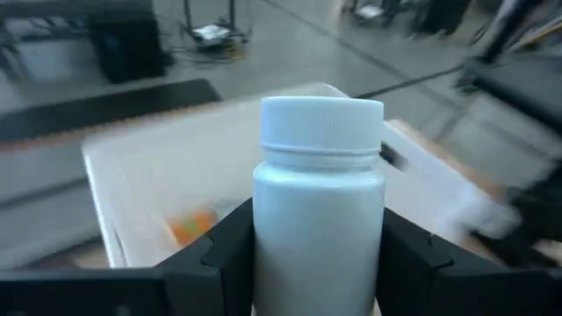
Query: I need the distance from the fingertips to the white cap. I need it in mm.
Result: 53
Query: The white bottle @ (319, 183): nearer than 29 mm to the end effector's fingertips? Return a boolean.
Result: False
